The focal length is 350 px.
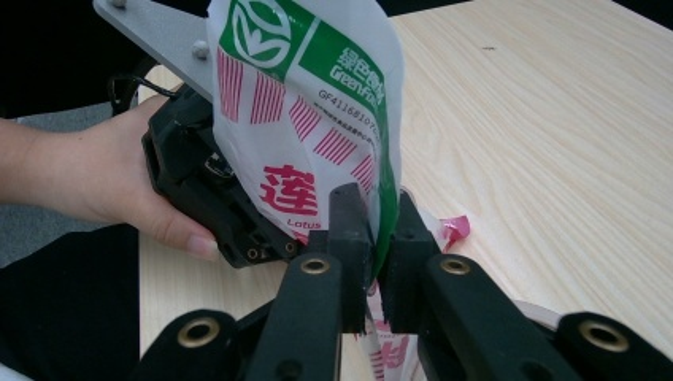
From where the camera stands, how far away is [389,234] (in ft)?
0.27

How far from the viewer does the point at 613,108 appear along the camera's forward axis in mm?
321

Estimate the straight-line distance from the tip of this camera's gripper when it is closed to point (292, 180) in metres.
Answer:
0.03

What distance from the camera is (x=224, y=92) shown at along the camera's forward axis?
0.322ft

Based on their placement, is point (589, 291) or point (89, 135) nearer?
point (89, 135)

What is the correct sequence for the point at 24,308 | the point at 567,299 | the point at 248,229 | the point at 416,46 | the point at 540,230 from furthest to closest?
1. the point at 416,46
2. the point at 24,308
3. the point at 540,230
4. the point at 567,299
5. the point at 248,229

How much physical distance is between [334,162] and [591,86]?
36.4 centimetres

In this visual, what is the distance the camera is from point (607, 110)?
32.0cm

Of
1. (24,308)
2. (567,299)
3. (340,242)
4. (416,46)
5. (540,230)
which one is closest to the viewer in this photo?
(340,242)

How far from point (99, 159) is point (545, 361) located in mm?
216

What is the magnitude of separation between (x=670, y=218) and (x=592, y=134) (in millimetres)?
89

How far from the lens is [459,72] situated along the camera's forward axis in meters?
0.36

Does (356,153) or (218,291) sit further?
(218,291)

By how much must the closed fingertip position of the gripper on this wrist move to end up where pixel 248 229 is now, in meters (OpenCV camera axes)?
(-0.054, 0.014, 0.066)

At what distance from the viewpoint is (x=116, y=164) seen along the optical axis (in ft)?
0.60

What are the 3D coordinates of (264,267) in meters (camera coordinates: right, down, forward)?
(-0.048, 0.052, 0.231)

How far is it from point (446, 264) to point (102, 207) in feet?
0.62

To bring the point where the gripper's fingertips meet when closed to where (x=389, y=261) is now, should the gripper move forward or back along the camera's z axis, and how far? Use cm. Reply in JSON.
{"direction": "back", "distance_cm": 3.2}

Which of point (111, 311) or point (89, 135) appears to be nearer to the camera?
point (89, 135)

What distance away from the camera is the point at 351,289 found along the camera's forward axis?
77 millimetres

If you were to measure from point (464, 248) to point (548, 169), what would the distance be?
4.33 inches

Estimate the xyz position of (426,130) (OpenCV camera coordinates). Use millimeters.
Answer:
(81, -53, 309)

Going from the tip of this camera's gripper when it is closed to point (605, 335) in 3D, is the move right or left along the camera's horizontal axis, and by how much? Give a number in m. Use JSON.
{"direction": "right", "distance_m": 0.036}

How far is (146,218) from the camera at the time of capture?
0.580 ft

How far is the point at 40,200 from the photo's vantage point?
20.1 cm

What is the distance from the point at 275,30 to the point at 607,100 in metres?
0.37

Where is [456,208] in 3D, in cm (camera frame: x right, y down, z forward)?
(8.9, 1.4, 25.6)
